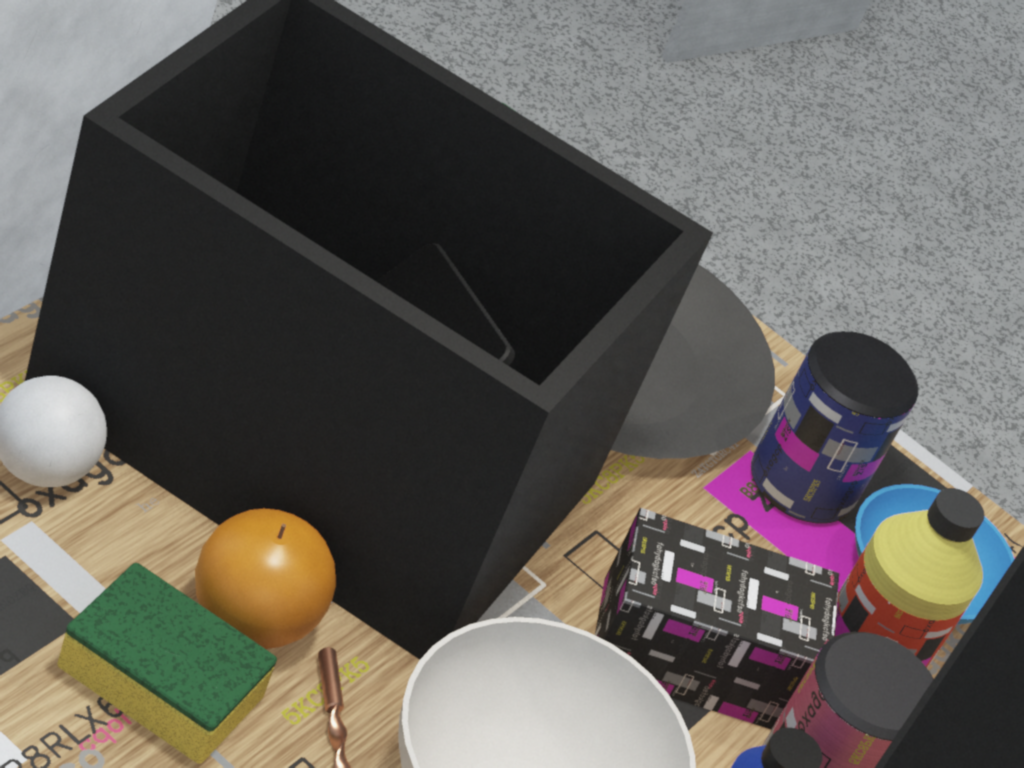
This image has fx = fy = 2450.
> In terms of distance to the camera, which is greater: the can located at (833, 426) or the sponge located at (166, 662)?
the can
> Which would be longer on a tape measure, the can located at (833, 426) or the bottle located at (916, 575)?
the can
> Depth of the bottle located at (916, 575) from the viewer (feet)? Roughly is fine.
5 feet
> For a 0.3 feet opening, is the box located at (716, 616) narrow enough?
nope
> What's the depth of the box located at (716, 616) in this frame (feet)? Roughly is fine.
5 feet
